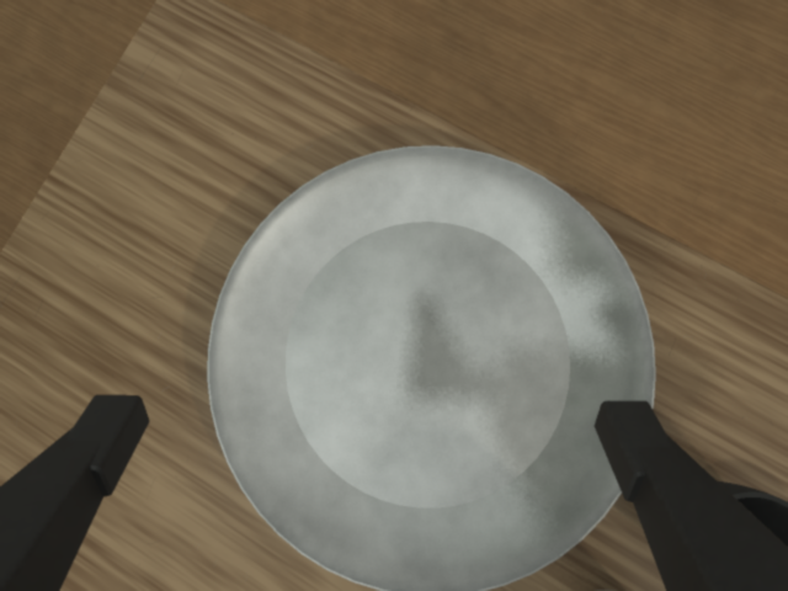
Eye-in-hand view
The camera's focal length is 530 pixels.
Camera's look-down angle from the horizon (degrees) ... 83
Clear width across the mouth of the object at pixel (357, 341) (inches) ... 10.9
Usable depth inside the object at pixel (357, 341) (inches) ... 0.9
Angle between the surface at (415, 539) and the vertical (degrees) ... 71
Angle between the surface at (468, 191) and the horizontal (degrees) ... 21
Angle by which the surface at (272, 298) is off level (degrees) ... 18
